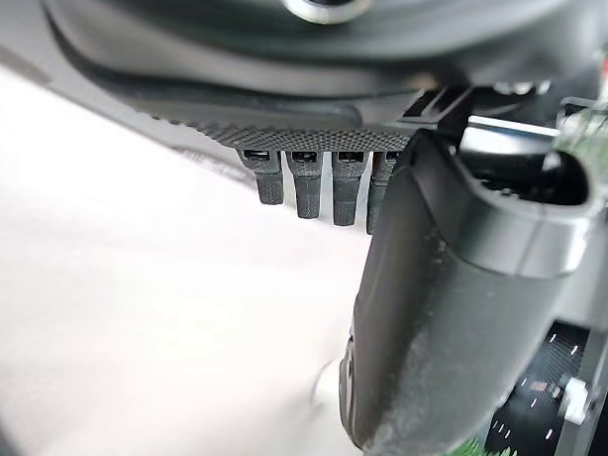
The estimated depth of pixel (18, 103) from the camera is 52cm.
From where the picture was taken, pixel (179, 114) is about 6cm away.
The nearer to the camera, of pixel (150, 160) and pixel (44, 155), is pixel (44, 155).
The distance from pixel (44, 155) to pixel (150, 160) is 19cm.
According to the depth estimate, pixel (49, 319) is 63cm from the camera.
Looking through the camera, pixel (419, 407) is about 6cm away.
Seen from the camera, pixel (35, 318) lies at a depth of 61cm.
